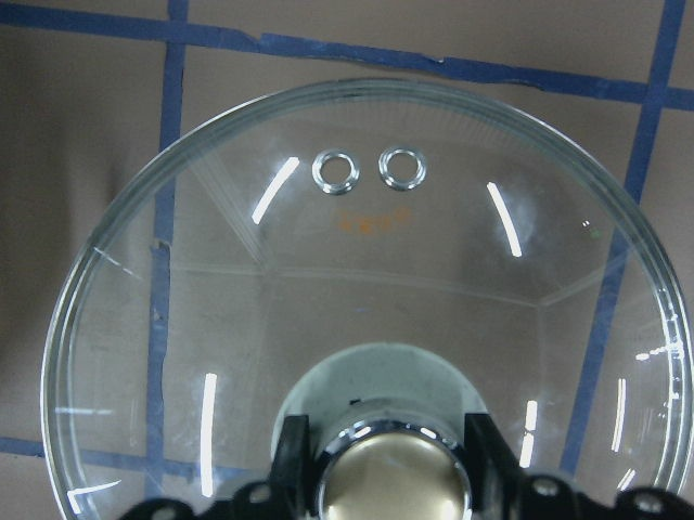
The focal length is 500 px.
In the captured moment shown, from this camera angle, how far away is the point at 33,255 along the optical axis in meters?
0.27

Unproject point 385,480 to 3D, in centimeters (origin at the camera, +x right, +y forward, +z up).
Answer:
(0.9, 12.8, -5.6)

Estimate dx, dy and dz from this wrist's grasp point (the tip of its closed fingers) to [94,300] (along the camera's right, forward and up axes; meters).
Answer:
(-0.096, 0.007, 0.044)

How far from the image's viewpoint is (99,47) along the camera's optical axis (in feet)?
0.81

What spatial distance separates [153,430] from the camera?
258mm

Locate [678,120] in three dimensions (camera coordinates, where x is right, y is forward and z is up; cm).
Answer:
(16.3, 24.9, 6.9)

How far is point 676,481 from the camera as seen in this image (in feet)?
0.58

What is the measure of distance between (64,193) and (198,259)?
8.9 centimetres

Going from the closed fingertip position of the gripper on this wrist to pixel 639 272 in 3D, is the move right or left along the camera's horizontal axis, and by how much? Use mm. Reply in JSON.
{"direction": "right", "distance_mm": 91}

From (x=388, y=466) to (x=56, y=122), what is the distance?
23.6cm

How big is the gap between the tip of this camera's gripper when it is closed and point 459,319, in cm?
11.1

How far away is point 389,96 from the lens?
17.1 centimetres

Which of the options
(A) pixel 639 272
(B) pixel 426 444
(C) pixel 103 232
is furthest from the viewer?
(A) pixel 639 272

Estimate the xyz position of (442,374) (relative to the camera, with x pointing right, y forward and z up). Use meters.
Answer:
(0.026, 0.141, -0.032)

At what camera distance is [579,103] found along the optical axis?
248 millimetres

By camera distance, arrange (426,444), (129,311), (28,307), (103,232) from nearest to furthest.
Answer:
(426,444)
(103,232)
(129,311)
(28,307)

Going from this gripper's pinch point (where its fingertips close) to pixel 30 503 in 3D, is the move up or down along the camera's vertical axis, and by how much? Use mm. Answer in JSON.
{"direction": "down", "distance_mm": 88}

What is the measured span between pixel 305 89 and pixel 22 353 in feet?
0.75

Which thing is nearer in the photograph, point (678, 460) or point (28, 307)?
point (678, 460)

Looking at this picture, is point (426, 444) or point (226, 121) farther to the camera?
point (226, 121)

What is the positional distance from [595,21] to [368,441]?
0.741ft

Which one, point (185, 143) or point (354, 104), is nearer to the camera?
point (185, 143)

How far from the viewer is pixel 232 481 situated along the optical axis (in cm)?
25.8

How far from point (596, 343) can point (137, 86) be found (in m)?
0.26

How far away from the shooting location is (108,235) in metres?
0.16

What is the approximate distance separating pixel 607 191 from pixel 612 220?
1.2 centimetres

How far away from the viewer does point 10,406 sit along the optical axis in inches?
11.26
